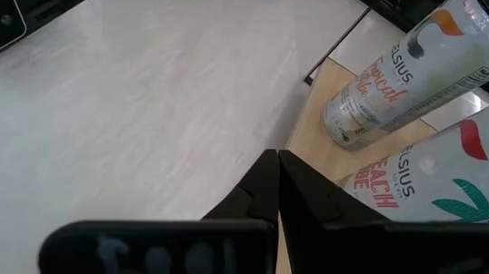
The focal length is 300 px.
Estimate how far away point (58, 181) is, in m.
0.220
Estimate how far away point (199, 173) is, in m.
0.263
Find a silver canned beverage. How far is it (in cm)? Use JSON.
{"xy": [459, 178], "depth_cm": 13.1}
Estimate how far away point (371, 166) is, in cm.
19.6
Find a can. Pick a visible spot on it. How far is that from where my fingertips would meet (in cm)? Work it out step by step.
Where the fingertips would meet: pixel (278, 162), depth ≈ 10.9 cm
Can: pixel (471, 42), depth ≈ 16.5 cm
Forward = object depth - fingertip depth = 16.5 - 10.9 = 5.6 cm
Right of the fingertips ≈ 11.5 cm
Down from the fingertips ≈ -5.9 cm
Straight-line distance = √(forward² + right² + down²) = √(5.6² + 11.5² + (-5.9)²) = 14.1 cm
